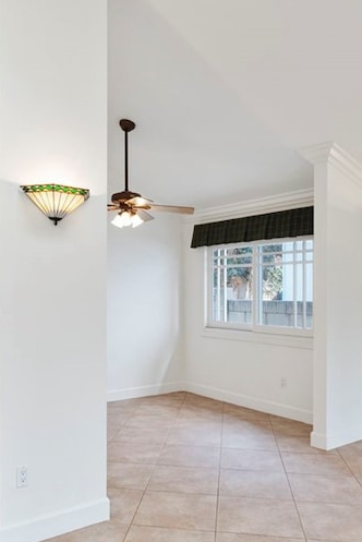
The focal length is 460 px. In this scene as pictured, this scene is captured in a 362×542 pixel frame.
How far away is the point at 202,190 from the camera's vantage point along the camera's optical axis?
5.67m

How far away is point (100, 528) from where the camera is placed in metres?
2.51

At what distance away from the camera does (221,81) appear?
12.0ft

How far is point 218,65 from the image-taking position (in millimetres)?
3508

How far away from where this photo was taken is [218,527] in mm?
2572

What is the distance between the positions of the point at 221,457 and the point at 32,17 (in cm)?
334

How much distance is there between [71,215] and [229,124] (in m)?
2.15

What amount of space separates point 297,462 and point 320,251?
1767 mm

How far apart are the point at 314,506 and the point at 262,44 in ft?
9.84

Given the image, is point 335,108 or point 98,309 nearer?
point 98,309

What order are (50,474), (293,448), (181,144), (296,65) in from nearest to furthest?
1. (50,474)
2. (296,65)
3. (293,448)
4. (181,144)

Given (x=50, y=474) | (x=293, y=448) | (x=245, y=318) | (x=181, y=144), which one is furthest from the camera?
(x=245, y=318)

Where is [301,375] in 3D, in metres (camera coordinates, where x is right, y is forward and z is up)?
(1.29, 5.02, -1.15)

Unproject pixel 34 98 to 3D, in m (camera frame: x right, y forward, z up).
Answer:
(-0.80, 2.56, 0.91)

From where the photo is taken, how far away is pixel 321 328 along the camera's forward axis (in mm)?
4020

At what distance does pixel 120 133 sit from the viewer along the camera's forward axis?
4.66m

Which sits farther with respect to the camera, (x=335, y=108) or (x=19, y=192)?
(x=335, y=108)

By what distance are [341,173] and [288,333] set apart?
1.86 m

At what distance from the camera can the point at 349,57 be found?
10.3 ft

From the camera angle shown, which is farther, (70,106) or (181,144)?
(181,144)

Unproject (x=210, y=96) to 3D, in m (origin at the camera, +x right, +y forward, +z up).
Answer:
(0.23, 3.92, 1.38)

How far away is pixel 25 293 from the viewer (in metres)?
2.44

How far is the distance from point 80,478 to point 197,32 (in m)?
2.93
